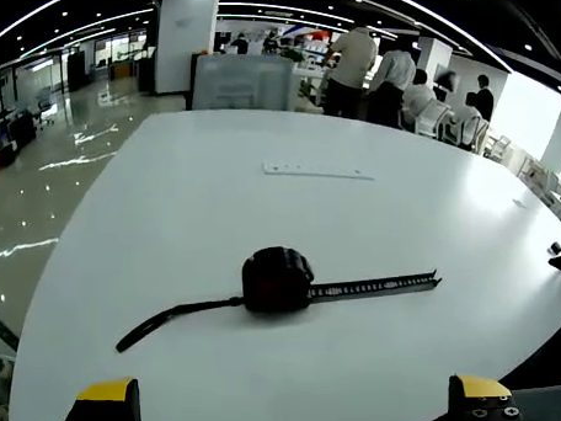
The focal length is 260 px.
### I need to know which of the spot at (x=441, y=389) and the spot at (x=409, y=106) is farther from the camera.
The spot at (x=409, y=106).

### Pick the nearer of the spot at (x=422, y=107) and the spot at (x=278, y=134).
Going with the spot at (x=278, y=134).

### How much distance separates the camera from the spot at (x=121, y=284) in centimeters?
I'd say 32.3 cm.

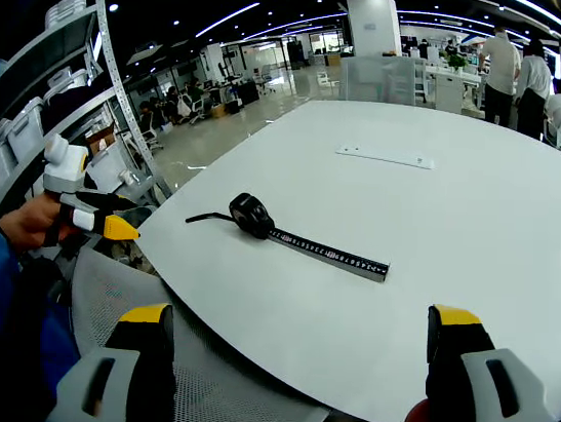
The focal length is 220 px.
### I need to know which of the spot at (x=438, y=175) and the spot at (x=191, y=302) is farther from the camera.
The spot at (x=438, y=175).

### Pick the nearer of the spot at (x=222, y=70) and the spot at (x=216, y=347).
Going with the spot at (x=216, y=347).

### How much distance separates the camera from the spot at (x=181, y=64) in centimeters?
I'd say 500.5 cm.

